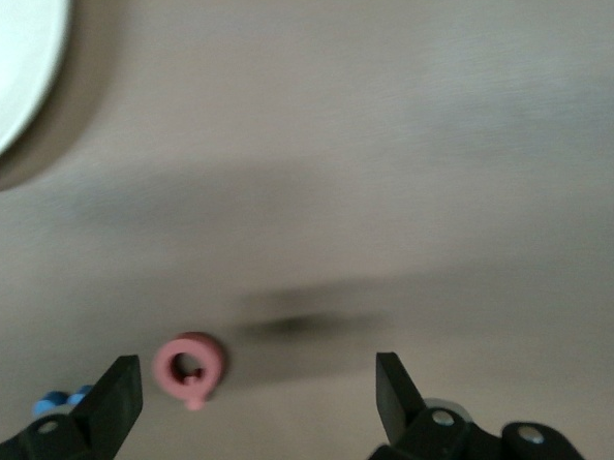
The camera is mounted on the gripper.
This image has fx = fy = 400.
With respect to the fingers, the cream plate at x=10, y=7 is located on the left.
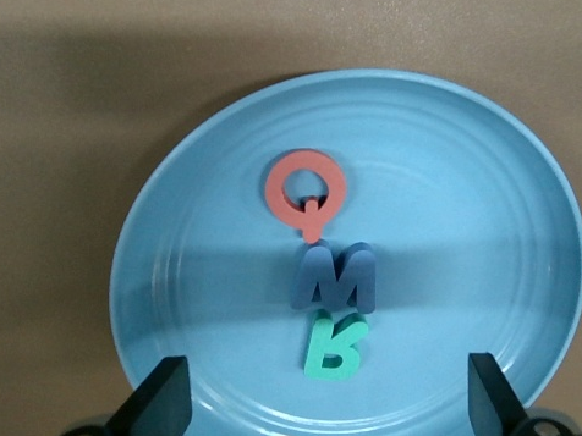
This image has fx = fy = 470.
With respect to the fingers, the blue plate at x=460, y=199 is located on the right.
